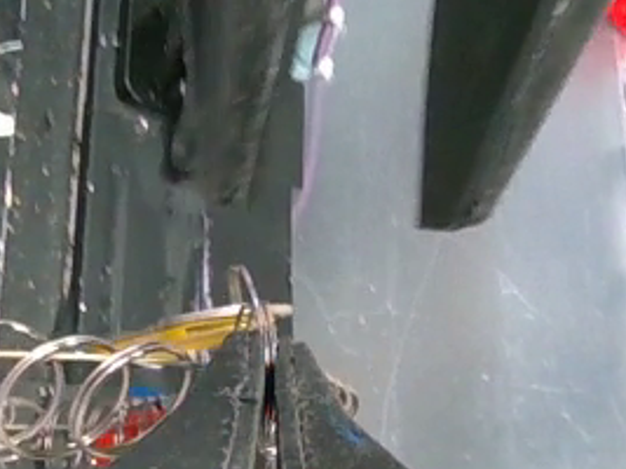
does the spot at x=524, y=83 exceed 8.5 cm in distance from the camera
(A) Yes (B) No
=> (A) Yes
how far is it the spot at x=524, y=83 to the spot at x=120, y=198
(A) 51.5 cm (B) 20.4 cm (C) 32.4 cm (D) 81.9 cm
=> (C) 32.4 cm
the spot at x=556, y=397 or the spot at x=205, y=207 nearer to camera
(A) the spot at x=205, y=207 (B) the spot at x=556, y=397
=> (A) the spot at x=205, y=207
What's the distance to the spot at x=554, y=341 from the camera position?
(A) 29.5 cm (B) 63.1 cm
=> (B) 63.1 cm
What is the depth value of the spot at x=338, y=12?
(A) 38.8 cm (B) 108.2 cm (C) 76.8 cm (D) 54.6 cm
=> (D) 54.6 cm
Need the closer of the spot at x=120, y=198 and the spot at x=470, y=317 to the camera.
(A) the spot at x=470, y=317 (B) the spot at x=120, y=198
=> (B) the spot at x=120, y=198
